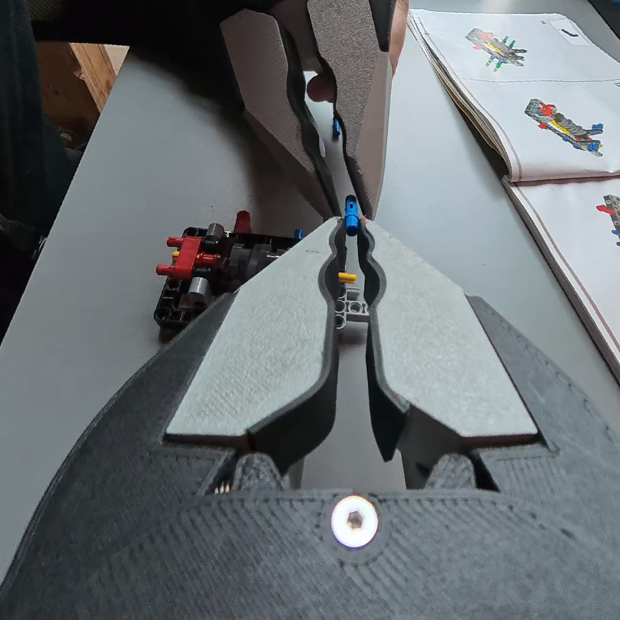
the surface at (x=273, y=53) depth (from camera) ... 6 inches
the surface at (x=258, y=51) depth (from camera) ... 6 inches
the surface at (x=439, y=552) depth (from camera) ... 2 inches
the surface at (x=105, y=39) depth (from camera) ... 13 inches
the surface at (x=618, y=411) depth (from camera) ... 7 inches
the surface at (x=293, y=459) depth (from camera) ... 3 inches
